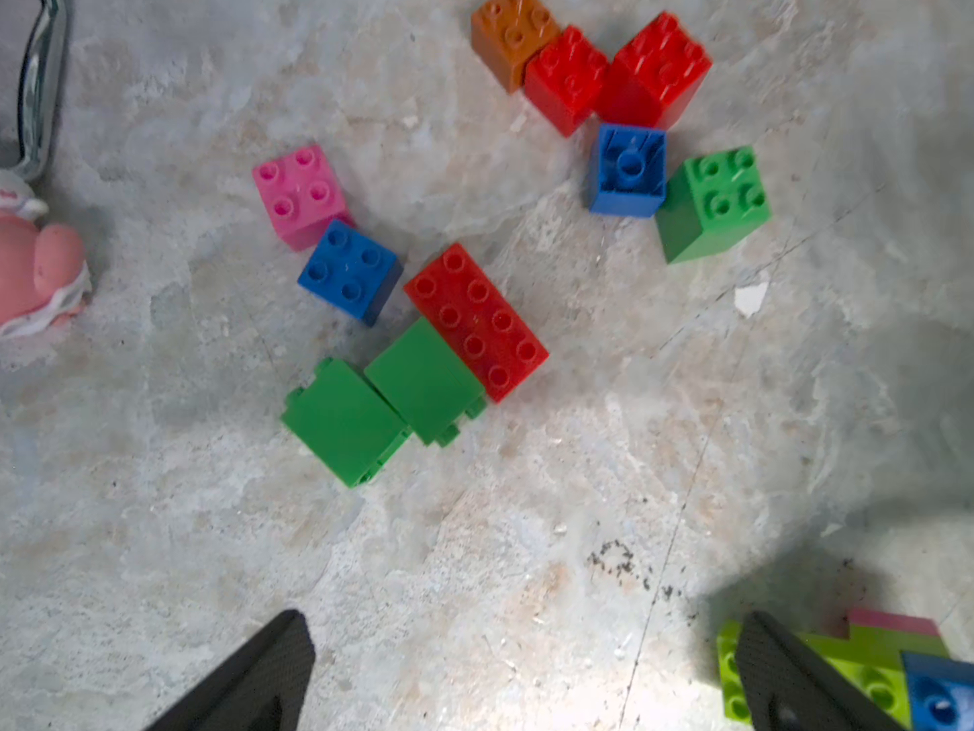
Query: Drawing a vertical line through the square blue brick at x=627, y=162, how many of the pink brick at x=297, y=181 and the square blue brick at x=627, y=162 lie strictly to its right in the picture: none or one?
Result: none
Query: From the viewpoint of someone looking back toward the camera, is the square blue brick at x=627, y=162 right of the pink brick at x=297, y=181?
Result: no
